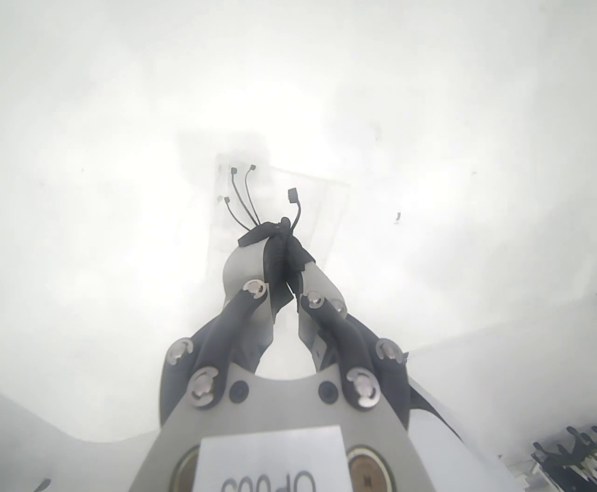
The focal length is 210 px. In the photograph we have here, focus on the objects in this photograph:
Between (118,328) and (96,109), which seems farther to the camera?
(118,328)

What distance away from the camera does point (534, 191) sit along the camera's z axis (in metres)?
0.211

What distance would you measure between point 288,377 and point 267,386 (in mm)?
264

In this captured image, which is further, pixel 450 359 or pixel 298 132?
pixel 450 359

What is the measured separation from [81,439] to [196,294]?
0.983 ft

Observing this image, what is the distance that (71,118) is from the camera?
147 millimetres

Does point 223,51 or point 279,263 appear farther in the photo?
point 223,51

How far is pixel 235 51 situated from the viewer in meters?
0.142

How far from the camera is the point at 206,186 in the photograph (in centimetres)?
17.4

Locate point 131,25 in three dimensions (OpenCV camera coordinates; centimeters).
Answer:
(-9.9, -13.9, 13.2)

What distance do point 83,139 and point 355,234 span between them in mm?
234

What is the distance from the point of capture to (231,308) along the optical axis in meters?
0.084

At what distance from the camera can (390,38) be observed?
0.148m

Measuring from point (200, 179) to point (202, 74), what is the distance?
0.071 meters

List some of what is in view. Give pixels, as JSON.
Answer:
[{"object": "thin black plastic zip ties", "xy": [292, 194]}, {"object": "clear plastic container", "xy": [327, 205]}]

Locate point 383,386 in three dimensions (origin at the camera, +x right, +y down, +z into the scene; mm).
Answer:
(30, 44, 64)

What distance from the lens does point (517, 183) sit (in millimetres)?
205

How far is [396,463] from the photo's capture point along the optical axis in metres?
0.048
